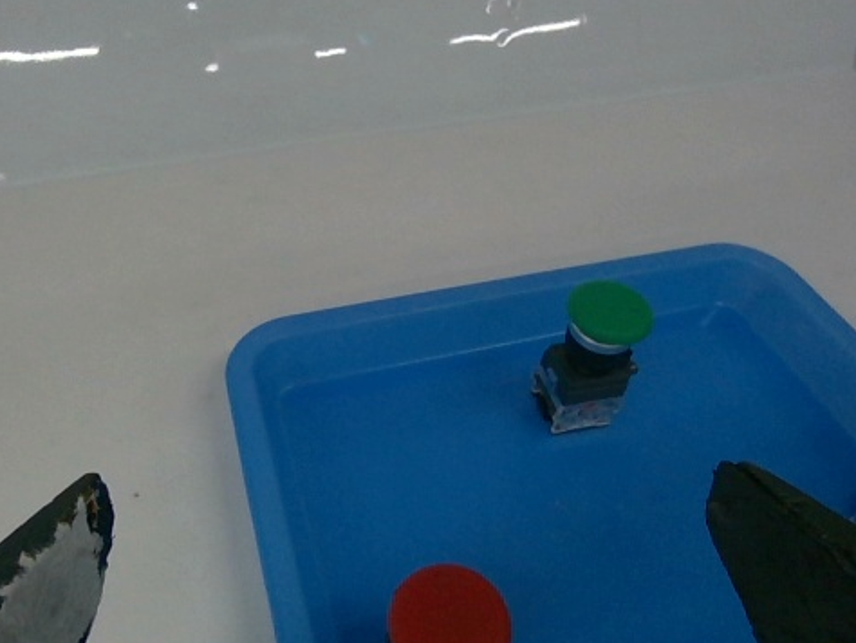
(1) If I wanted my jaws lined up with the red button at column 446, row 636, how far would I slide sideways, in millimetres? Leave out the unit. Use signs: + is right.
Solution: +18
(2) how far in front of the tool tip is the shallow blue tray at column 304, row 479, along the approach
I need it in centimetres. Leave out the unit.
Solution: 18.5
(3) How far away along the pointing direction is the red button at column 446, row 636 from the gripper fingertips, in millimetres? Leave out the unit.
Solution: 68
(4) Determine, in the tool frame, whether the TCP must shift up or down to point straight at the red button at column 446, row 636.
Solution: down
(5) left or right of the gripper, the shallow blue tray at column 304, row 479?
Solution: left
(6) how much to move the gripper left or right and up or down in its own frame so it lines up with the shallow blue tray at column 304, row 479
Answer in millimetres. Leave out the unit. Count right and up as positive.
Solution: (-32, -161)
